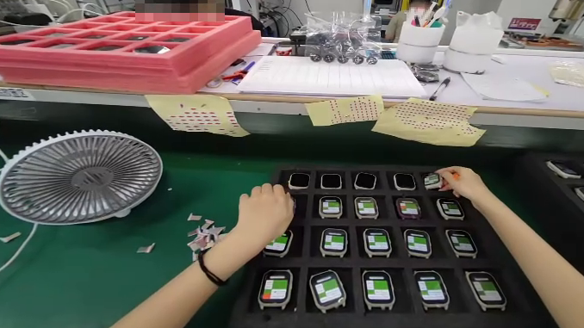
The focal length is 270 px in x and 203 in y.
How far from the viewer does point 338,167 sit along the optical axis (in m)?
0.580

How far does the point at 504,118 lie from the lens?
37.9 cm

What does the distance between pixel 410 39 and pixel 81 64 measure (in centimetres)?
57.3

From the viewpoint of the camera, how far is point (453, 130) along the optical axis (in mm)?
428

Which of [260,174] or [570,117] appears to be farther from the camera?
[260,174]

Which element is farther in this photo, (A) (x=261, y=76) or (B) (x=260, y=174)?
(B) (x=260, y=174)

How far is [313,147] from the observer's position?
692 millimetres

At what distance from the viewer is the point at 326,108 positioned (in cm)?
42.7

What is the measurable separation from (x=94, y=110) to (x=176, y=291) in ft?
3.061

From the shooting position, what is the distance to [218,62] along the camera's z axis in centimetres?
47.8

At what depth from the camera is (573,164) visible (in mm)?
441

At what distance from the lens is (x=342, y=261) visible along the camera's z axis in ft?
1.386

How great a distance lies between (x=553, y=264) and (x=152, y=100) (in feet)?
2.072

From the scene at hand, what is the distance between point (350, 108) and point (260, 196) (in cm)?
22.4

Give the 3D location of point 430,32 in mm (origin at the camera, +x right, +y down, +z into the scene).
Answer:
(282, -352, 468)

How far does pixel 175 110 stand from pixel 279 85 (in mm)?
193

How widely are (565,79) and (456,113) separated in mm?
311

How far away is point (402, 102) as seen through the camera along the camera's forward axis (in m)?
0.393

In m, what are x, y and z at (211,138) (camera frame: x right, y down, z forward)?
(-0.198, -0.088, 0.727)

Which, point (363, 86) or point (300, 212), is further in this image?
point (300, 212)

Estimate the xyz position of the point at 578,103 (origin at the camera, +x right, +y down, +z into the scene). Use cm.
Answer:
(47.7, -12.5, 37.5)
